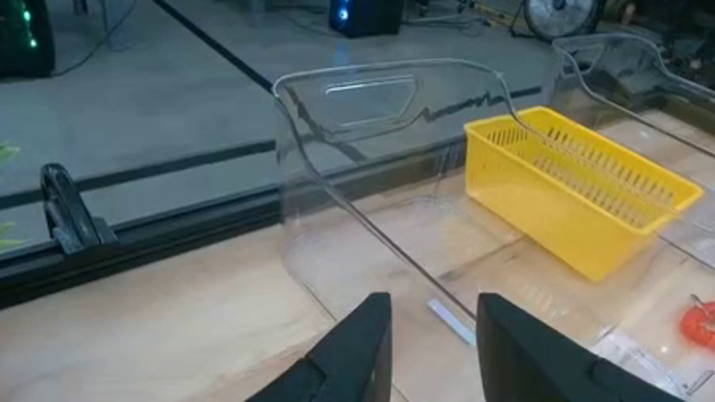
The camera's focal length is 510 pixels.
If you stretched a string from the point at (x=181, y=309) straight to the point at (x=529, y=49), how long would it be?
My estimate is 166.4 in.
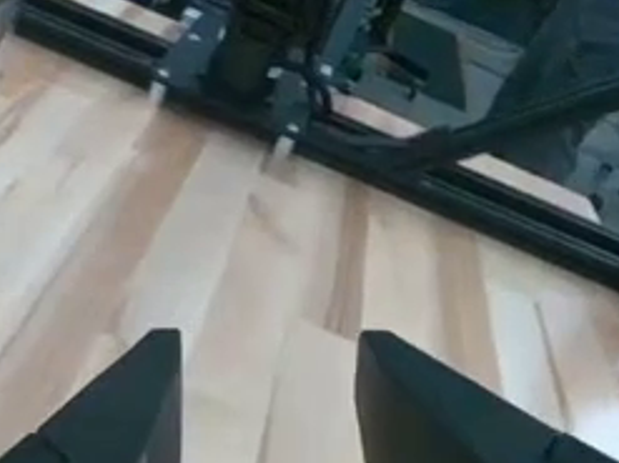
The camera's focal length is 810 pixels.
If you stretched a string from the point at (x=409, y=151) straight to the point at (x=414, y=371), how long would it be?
My estimate is 22.4 in.
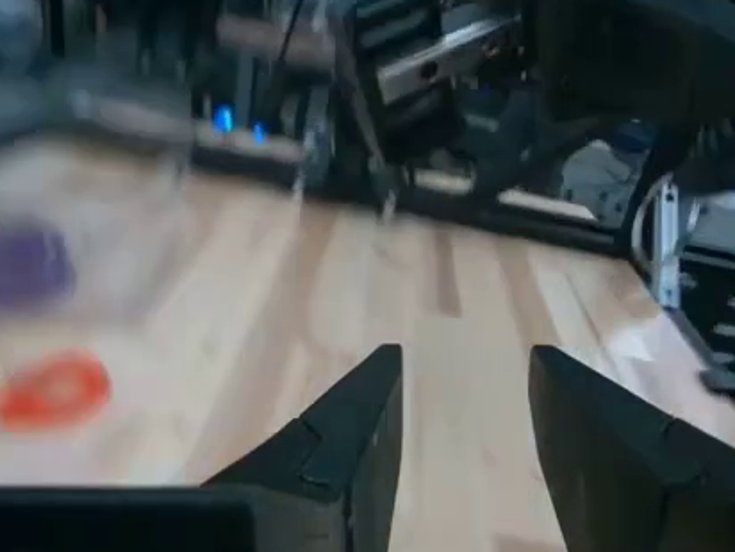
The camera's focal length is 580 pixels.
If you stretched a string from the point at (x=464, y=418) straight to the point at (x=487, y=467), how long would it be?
My estimate is 1.7 in.
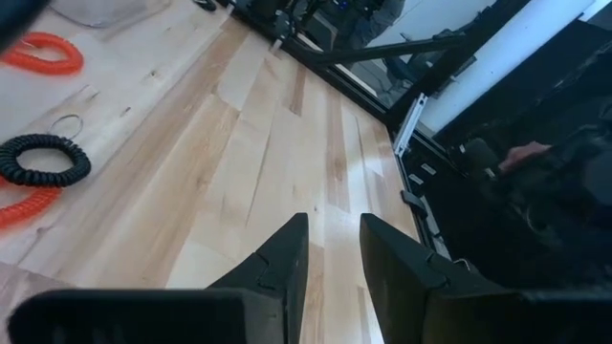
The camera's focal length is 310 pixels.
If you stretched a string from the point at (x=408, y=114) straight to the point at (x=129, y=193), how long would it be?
My estimate is 23.3 in.
